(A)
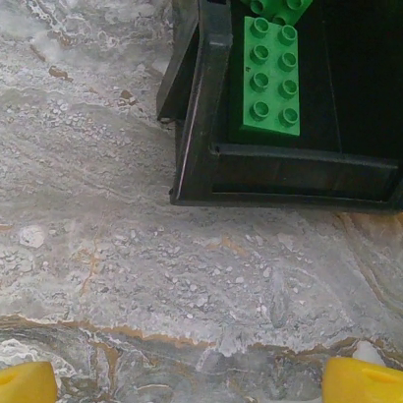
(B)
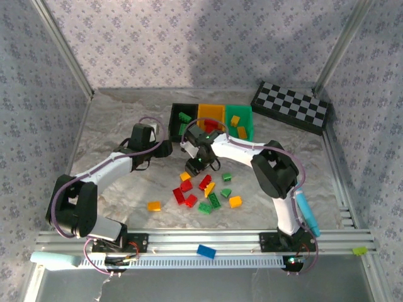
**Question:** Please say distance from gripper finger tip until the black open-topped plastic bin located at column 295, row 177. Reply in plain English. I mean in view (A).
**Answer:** My estimate: 109 mm.

